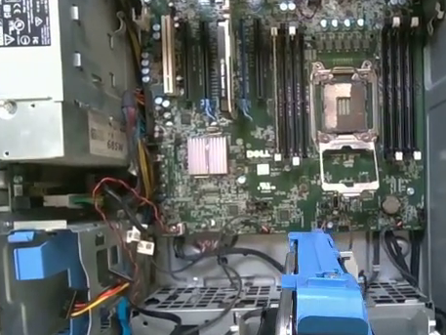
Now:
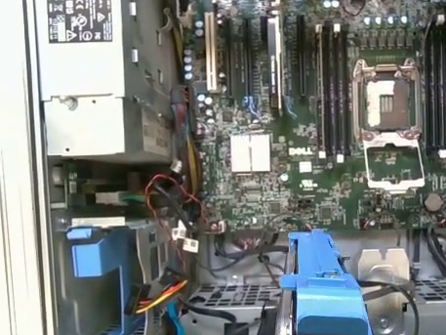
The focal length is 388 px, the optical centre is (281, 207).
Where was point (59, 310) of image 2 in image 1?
[1, 312]
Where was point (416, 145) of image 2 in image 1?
[372, 147]
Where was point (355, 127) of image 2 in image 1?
[312, 130]
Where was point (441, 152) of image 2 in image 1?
[397, 155]
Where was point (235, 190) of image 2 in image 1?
[194, 193]
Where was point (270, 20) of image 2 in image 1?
[220, 24]
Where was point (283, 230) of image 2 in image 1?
[241, 233]
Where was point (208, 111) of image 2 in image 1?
[166, 114]
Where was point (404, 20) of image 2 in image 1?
[361, 22]
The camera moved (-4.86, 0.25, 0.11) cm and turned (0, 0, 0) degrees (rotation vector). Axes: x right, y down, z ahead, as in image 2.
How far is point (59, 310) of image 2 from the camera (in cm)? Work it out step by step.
In image 1: (1, 312)
Lens distortion: too large to triangulate
Depth ≈ 31.9 cm
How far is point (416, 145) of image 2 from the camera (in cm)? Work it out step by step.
In image 1: (372, 147)
Lens distortion: small
Corrected for the turn = (372, 147) rotated by (0, 0, 0) degrees = (372, 147)
Disparity in x = 372 - 416 = -44 px
Pixels from centre = 372 - 281 = 91 px
Depth = (focal length × move right - pixels from centre × move ahead) / disparity = (388 × (-4.86) - 91 × 0.11) / (-44) = (-1885.68 - 10.01) / (-44) = -1895.69 / (-44) = 43.1 cm
